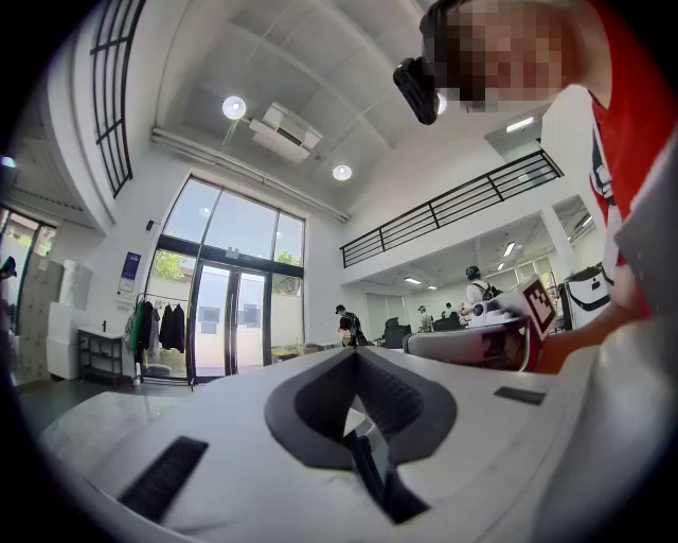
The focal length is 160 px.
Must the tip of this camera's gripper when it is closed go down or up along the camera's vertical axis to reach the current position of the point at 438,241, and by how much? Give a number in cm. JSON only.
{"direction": "up", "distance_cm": 66.3}

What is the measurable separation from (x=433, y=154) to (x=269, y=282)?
5585 millimetres

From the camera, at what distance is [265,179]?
3675 millimetres

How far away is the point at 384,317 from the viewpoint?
6.401 meters

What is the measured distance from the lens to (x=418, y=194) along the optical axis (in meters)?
3.780

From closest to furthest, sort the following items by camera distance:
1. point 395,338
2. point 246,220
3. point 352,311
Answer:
point 395,338 → point 246,220 → point 352,311

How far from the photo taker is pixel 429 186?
3585mm

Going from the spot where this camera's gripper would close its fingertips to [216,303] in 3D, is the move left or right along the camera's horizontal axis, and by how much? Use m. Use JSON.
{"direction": "left", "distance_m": 2.696}

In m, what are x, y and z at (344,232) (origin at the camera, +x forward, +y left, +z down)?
(5.640, -0.031, -1.313)

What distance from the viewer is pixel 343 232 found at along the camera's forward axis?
5.782 meters

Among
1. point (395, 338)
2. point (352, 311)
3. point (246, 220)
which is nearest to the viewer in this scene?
point (395, 338)

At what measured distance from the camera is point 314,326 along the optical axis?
3986 mm

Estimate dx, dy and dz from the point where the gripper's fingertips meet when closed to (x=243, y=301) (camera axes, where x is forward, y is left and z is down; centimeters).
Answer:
(313.2, 229.0, 68.0)

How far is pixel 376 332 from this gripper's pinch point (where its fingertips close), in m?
6.255

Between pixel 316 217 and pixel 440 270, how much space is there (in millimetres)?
4513

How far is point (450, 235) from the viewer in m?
2.960

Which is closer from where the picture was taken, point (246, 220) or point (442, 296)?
point (246, 220)

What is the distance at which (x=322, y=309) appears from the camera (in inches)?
170.41

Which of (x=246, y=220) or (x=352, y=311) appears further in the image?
(x=352, y=311)

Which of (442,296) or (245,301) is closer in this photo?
(245,301)

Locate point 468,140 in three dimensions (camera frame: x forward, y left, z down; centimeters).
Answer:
(281.2, -322.0, -333.3)

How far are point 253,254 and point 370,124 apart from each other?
15.039 feet

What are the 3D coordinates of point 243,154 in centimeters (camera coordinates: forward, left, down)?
(339.5, 275.9, -315.4)

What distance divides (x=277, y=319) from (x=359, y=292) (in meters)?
2.998

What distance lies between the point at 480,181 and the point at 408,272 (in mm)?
3183

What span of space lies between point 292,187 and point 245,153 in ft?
5.595

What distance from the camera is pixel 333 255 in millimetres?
5193
